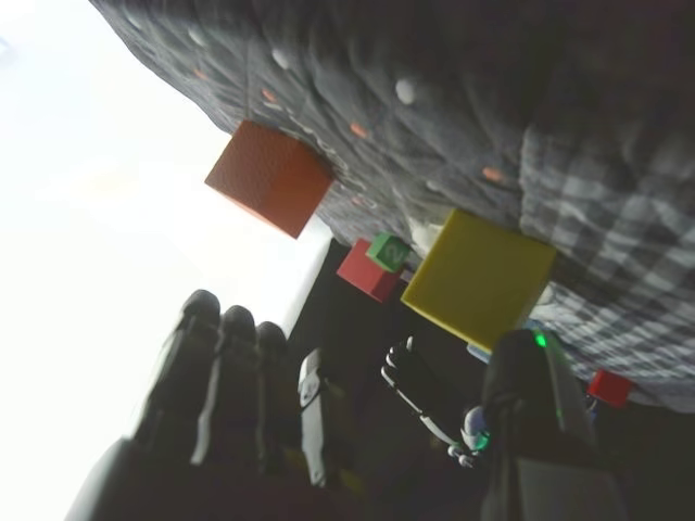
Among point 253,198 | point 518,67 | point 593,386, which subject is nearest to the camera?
point 518,67

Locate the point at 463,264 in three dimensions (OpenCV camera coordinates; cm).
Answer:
(4.3, -1.3, 15.2)

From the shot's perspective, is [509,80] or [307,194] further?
[307,194]

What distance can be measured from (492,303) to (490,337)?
0.013 m

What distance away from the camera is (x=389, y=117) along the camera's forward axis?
0.116m

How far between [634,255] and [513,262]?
4.2 cm

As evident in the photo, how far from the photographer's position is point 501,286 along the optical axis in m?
0.145

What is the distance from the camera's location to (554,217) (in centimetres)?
11.5

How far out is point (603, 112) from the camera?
0.248 feet

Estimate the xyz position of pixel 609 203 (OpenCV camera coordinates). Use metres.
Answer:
(0.065, -0.024, 0.094)

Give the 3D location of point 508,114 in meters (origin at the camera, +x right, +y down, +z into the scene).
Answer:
(0.036, -0.044, 0.088)

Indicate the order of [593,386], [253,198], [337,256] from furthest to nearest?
[337,256] → [593,386] → [253,198]

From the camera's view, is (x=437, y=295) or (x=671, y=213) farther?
(x=437, y=295)

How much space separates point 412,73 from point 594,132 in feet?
0.152

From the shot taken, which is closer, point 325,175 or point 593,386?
point 325,175

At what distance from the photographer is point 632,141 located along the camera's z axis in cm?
7.6

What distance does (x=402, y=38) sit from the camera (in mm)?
90

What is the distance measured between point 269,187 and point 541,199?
5.32 inches

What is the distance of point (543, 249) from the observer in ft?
0.461

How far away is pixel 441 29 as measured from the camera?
0.084 metres

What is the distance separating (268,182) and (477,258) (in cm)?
11.3

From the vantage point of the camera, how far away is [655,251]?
0.101 meters
